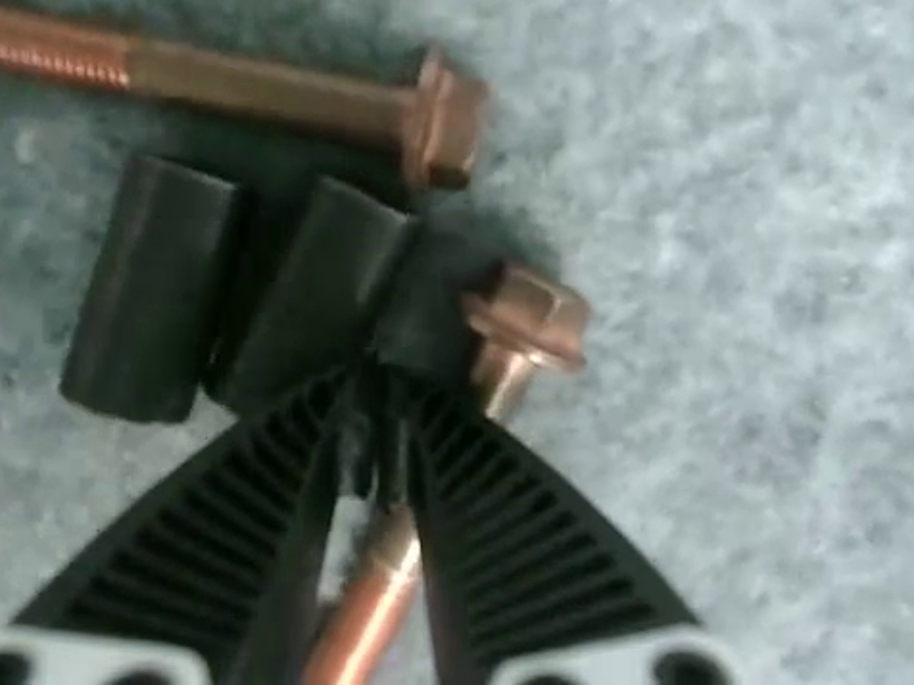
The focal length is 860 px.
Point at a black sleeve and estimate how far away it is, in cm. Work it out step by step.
Pixel: (313, 292)
Edges: (267, 278), (368, 341)
Size in pixels = sqrt((368 - 267)^2 + (341 - 278)^2) = 119 px
True size ≈ 1.6 cm
Distance = focal length * true size / size in pixels = 860 * 1.6 / 119 = 11.6 cm
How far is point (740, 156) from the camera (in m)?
0.12
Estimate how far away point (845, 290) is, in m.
0.12
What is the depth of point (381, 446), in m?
0.12
